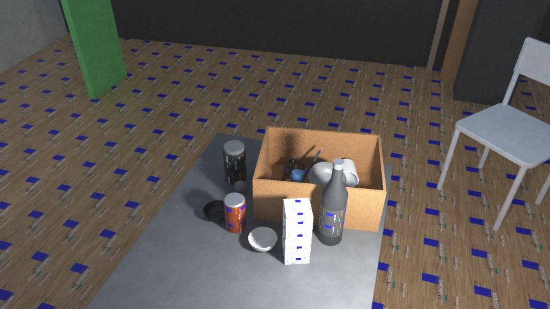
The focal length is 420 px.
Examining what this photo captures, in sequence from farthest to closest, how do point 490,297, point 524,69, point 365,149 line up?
point 524,69 > point 490,297 > point 365,149

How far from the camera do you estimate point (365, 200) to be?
1.282m

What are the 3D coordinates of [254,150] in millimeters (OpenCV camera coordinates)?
(-81, -16, 1695)

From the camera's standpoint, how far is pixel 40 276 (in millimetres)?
2022

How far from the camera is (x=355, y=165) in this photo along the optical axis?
5.156ft

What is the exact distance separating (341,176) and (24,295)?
1.643 m

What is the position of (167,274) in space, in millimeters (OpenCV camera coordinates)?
(-310, 347, 1219)

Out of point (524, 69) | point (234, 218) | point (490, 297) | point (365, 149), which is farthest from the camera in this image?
point (524, 69)

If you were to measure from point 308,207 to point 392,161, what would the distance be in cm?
171.5

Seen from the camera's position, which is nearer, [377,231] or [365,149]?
[377,231]

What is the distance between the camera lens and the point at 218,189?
151.0 cm

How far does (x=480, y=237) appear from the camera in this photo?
7.339 ft

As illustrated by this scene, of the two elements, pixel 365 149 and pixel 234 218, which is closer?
pixel 234 218

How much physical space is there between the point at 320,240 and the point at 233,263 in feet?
0.906

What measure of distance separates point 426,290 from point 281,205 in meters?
1.041

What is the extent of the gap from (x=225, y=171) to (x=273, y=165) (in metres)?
0.204

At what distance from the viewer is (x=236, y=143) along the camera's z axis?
1473 millimetres

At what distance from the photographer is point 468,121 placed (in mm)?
2276

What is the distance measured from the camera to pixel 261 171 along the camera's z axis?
1432 mm

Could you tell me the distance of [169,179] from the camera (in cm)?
258.6

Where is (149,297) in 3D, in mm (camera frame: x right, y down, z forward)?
(-344, 393, 1158)

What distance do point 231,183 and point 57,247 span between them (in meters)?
1.214

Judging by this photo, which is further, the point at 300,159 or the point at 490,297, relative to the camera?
the point at 490,297
